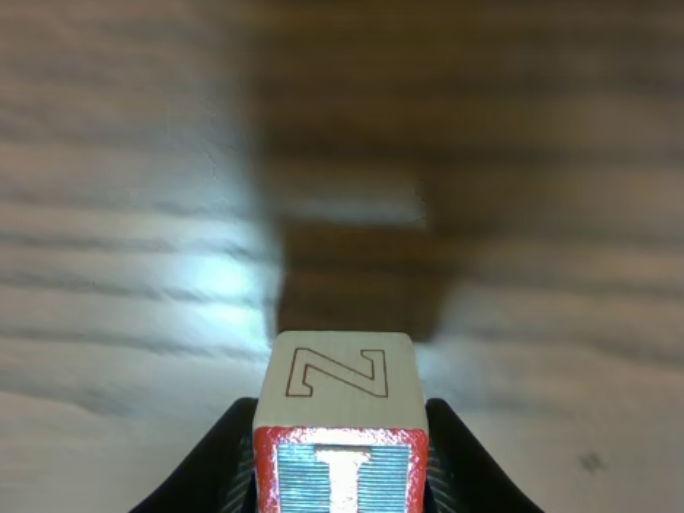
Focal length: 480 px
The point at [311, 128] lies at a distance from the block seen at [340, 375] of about 1.8 inches.
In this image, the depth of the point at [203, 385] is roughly 4.5 inches.
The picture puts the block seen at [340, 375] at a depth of 3.6 inches.
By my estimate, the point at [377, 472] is 3.2 inches from the camera.
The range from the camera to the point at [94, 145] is 3.5 inches.
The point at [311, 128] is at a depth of 3.4 inches.
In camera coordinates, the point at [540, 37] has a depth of 3.1 inches.
